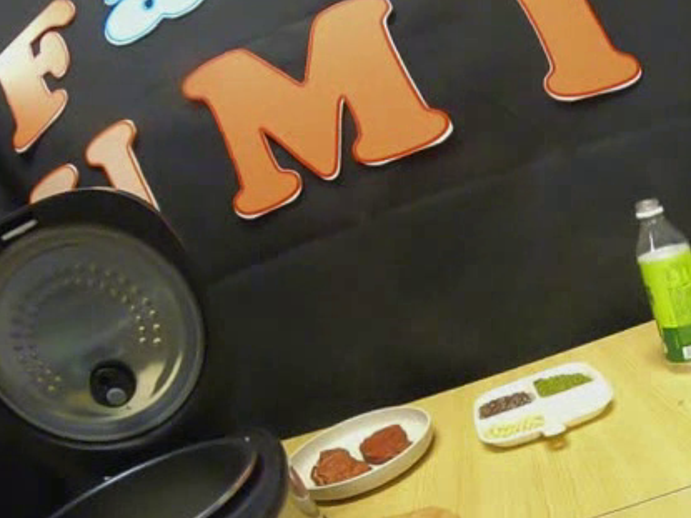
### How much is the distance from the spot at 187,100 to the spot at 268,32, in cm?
Close to 18.9 centimeters.

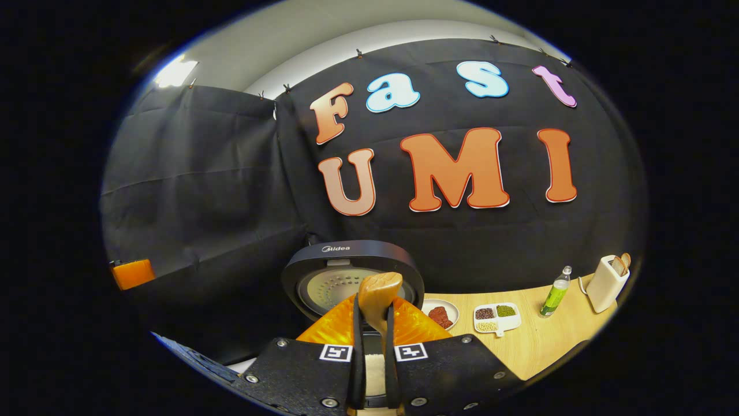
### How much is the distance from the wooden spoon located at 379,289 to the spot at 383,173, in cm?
Close to 64.5 centimeters.

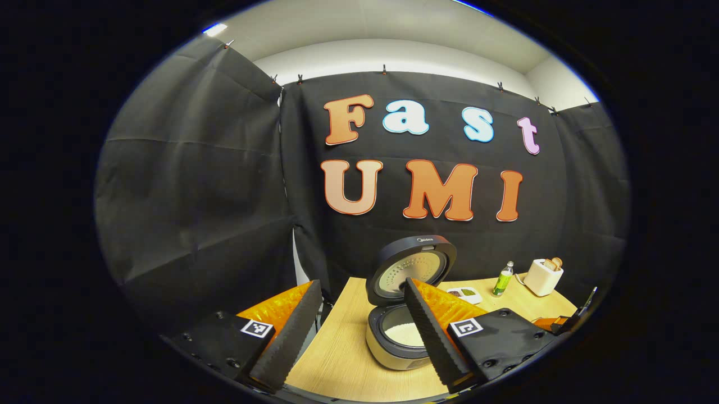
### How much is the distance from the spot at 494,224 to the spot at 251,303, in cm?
Close to 129.4 centimeters.

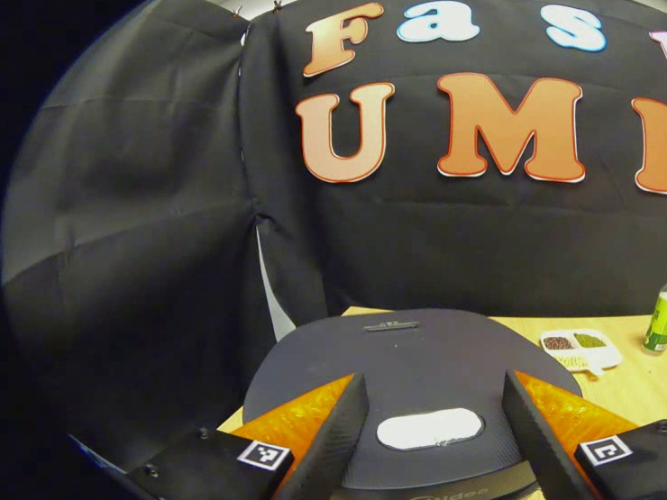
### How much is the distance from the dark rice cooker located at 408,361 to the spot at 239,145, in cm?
Close to 98.0 centimeters.

